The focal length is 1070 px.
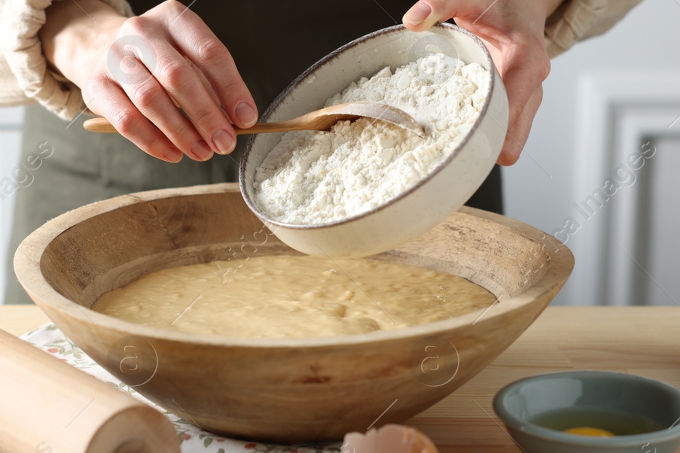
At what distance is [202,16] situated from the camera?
1318 millimetres

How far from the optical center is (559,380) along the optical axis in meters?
0.83

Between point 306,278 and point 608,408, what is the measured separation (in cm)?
32

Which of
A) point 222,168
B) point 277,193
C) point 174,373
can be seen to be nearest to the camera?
point 174,373

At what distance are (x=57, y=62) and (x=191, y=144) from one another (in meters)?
0.21

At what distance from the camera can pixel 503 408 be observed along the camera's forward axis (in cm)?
77

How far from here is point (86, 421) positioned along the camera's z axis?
27.4 inches

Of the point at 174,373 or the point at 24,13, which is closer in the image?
the point at 174,373

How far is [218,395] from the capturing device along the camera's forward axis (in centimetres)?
77

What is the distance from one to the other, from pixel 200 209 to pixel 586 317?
43cm

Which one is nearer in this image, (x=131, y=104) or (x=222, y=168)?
(x=131, y=104)

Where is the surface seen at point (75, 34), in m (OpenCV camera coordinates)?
(-0.26, -0.19, 1.03)

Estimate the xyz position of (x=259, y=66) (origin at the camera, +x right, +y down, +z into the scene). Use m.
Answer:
(-0.10, -0.20, 1.35)

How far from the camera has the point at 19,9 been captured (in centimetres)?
104

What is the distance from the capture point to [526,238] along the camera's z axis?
0.98 metres

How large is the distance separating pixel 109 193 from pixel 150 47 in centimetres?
53

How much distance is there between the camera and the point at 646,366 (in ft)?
3.40

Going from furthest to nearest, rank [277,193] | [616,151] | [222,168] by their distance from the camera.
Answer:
[616,151], [222,168], [277,193]

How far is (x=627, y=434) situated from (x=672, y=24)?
1552mm

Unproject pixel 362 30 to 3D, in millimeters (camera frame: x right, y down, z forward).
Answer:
(29, -253, 1376)

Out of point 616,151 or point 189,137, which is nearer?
point 189,137

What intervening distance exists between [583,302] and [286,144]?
4.92 ft

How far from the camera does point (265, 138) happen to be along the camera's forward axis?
3.25 ft
